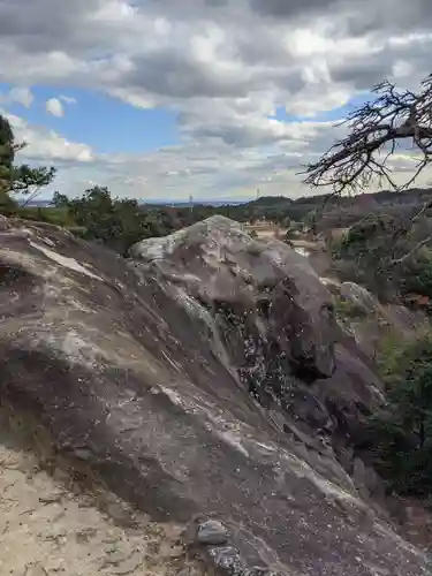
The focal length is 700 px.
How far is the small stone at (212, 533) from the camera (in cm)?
465.2
